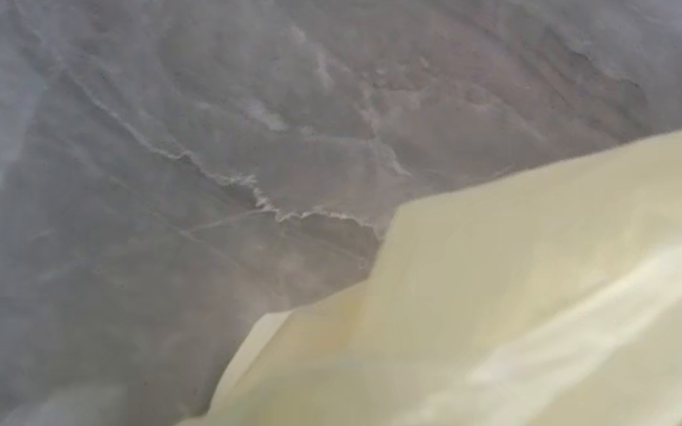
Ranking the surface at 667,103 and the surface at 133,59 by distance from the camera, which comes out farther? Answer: surface at 667,103
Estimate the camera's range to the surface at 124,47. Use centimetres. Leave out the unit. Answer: 15.8
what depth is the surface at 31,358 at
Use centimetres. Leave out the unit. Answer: 13.9
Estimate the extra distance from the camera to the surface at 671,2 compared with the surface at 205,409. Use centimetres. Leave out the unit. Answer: 10.3
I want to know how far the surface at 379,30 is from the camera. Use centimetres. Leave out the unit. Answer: 19.7
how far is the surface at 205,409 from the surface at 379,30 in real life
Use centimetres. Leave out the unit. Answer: 13.0
